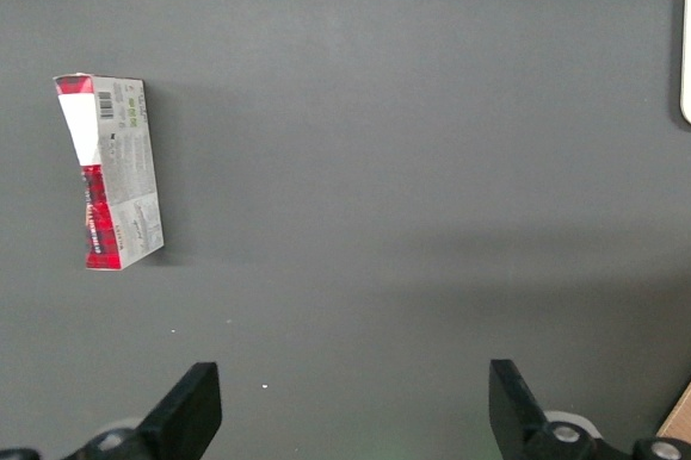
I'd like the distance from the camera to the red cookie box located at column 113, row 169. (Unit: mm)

516

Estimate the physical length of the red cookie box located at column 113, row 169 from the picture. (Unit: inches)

8.3

